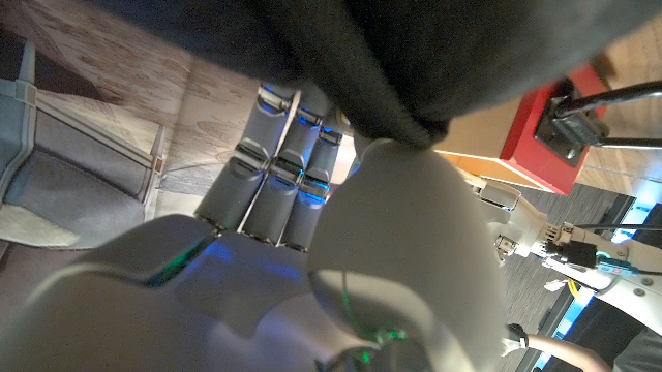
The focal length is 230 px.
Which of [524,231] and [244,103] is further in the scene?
[244,103]

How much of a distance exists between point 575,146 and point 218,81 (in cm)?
48.1

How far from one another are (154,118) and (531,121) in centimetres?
49.2

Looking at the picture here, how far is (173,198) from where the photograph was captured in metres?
0.41

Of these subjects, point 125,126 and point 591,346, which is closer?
point 125,126

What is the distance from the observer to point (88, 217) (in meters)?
0.38

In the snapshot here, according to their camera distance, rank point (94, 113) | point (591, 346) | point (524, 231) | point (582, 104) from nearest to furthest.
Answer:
point (582, 104) → point (524, 231) → point (94, 113) → point (591, 346)

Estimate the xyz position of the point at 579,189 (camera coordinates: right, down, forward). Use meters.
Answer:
(1.610, -0.011, 1.458)

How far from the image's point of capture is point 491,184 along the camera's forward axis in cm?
33.7

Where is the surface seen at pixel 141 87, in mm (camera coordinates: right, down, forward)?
(-301, -157, 373)

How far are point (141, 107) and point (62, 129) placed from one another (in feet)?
0.38

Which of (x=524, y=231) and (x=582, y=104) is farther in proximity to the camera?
(x=524, y=231)

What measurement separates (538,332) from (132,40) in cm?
230.3

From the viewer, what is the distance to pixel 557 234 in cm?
29.2

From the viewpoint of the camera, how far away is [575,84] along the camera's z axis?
0.565ft

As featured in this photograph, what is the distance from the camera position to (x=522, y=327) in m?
1.56

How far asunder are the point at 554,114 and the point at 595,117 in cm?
5.9

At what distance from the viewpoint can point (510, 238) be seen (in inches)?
12.85

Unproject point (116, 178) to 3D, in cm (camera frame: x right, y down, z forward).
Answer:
(-34.8, -2.0, 38.1)

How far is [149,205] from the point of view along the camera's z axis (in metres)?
0.40

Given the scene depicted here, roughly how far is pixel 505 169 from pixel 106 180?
0.58 metres

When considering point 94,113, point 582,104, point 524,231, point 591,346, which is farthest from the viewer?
point 591,346

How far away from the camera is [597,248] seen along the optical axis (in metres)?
0.26
